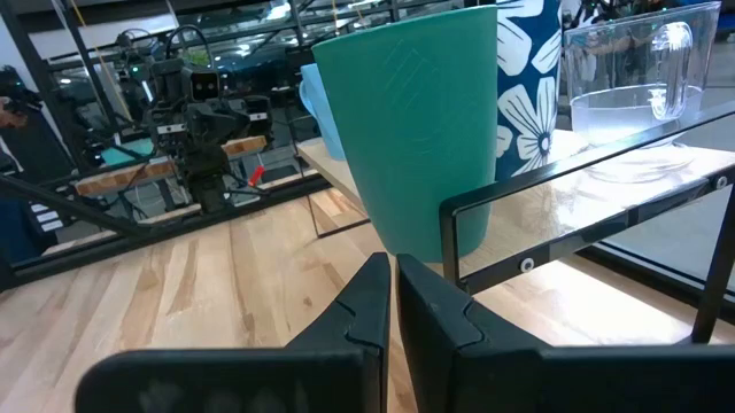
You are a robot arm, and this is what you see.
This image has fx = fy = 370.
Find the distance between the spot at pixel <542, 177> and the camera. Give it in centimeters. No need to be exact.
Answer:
16 cm from the camera.
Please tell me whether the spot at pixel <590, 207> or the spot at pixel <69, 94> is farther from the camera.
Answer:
The spot at pixel <69, 94> is the farther one.
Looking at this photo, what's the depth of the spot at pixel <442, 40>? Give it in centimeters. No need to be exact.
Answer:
Looks like 13 cm.
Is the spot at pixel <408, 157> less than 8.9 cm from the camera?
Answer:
no
